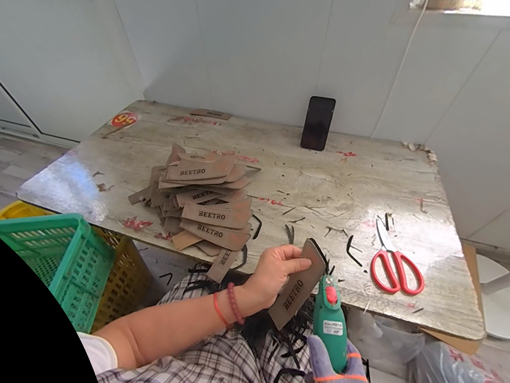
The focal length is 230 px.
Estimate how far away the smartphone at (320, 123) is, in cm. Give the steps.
Edge pixels: (323, 97), (312, 149)
Actual size parallel to the image plane ≈ 18.3 cm
Apparent size = √((323 - 312)² + (149 - 97)²) = 53 px
Depth = focal length · actual size / apparent size = 230 · 18.3 / 53 = 79.4 cm
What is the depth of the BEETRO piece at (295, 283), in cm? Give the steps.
Edge pixels: (320, 248), (277, 329)
Actual size parallel to the image plane ≈ 15.5 cm
Apparent size = √((320 - 277)² + (329 - 248)²) = 92 px
Depth = focal length · actual size / apparent size = 230 · 15.5 / 92 = 38.8 cm
